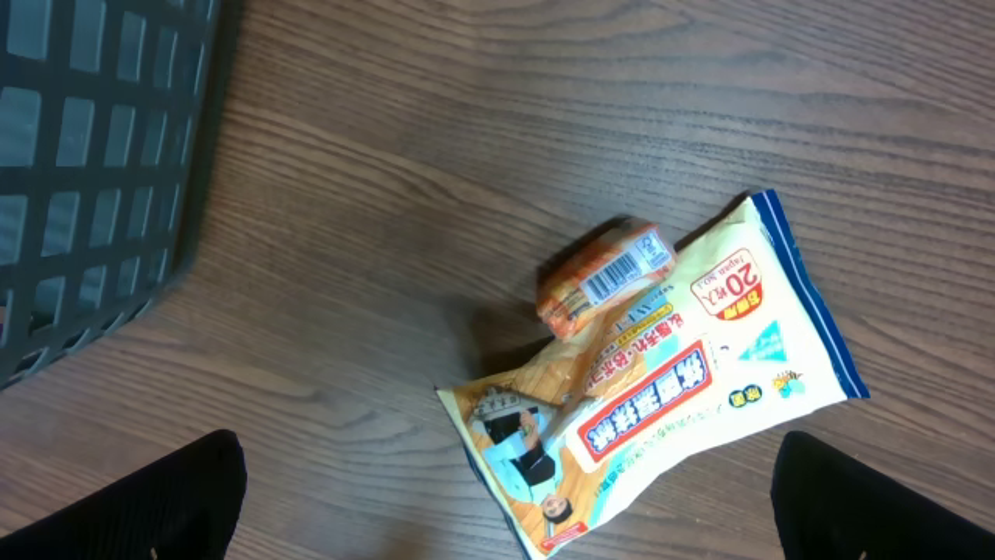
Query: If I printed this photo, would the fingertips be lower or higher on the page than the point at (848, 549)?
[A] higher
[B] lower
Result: A
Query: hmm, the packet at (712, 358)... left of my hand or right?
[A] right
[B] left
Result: A
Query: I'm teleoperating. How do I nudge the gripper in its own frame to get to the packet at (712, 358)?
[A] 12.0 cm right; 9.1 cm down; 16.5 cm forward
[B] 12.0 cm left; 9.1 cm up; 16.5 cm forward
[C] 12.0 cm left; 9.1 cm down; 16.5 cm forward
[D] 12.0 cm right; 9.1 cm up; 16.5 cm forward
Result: A
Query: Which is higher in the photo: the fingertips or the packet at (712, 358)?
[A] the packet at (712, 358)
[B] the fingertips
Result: A
